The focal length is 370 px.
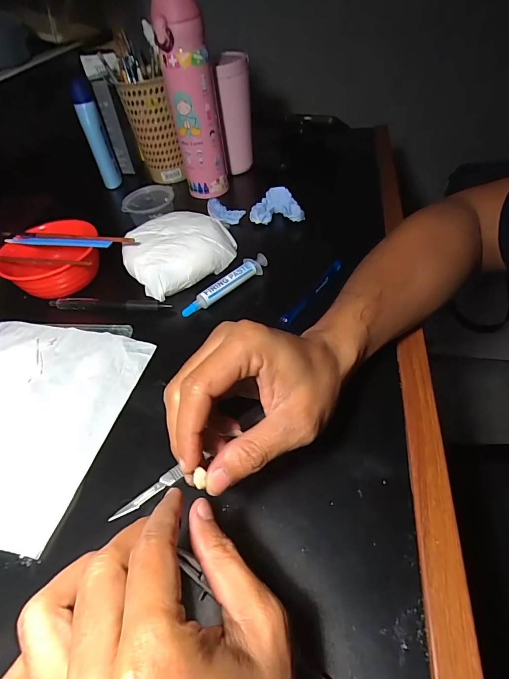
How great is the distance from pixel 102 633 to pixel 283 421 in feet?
0.402

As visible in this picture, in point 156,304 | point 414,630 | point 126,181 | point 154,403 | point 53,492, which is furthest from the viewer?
point 126,181

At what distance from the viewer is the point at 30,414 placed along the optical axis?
0.311 m

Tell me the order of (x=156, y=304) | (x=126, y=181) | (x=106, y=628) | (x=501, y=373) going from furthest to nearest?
(x=501, y=373) → (x=126, y=181) → (x=156, y=304) → (x=106, y=628)

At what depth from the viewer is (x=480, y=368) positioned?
3.927 feet

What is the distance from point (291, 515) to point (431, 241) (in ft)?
0.828

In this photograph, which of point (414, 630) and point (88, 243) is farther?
point (88, 243)

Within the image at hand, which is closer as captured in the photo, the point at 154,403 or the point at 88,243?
the point at 154,403

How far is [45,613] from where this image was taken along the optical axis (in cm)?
14.7

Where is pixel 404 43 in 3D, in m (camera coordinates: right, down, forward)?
(0.288, -0.570, 0.707)

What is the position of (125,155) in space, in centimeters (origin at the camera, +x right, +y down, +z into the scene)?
(-22.0, -31.3, 62.5)

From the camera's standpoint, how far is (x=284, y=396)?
221mm

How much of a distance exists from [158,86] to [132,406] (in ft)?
1.450

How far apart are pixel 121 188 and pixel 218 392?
21.33 inches

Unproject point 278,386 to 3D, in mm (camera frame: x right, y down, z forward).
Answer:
(15, 28, 220)

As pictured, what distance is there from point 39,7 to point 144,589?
72.6cm

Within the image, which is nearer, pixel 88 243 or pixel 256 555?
pixel 256 555

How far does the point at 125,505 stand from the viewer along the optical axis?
0.850 feet

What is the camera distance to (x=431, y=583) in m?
0.210

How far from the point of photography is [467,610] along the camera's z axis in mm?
201

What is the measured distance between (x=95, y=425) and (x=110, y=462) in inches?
1.43

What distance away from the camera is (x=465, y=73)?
0.752 meters

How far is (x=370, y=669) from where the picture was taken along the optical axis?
191 millimetres
